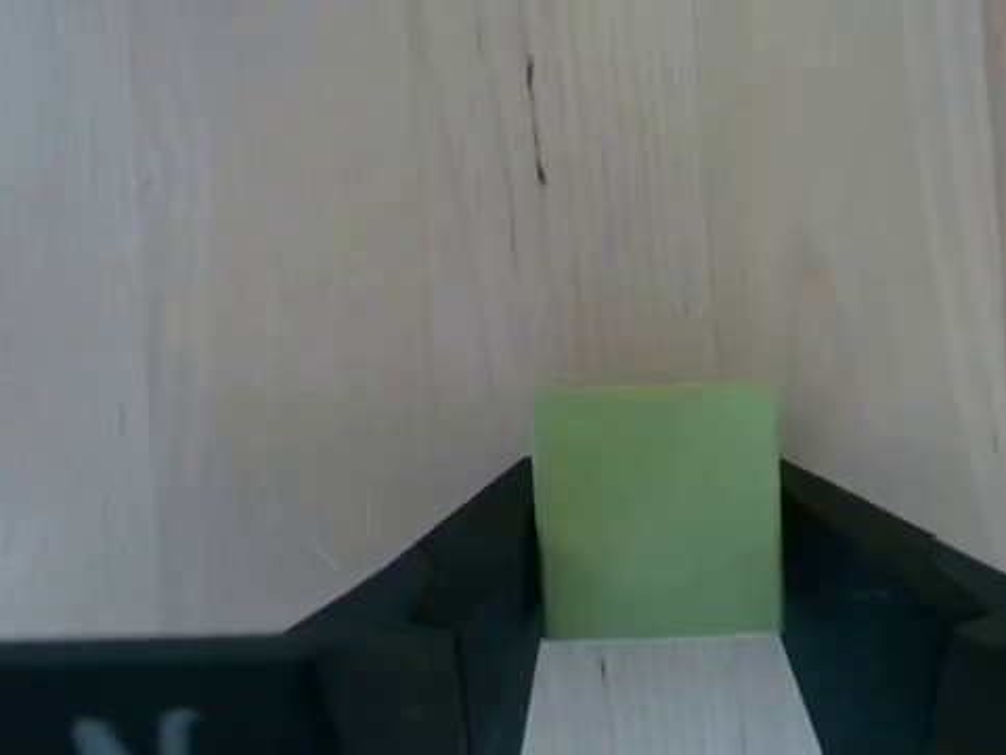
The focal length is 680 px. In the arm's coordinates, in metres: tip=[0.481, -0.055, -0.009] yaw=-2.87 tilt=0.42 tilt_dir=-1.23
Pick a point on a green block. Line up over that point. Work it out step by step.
Green block: at (654, 454)
Spot straight below the gripper: (670, 491)
Error right in the image ≈ -0.004 m
Error up in the image ≈ 0.007 m
Image right, in the arm's axes = (cos(yaw), sin(yaw)) = (cos(-2.87), sin(-2.87)) = (-0.963, -0.268)
Image up, in the arm's axes = (-sin(yaw), cos(yaw)) = (0.268, -0.963)
Move = error right × image right + error up × image up = -0.004 × (-0.963, -0.268) + 0.007 × (0.268, -0.963) = (0.006, -0.006) m
Goal = tip + move = (0.481, -0.055) + (0.006, -0.006) = (0.487, -0.061) m
Distance to move = √(0.006² + (-0.006)²) = 0.008 m
Already lined up (within 0.02 m)? 0.008 < 0.02, so yes
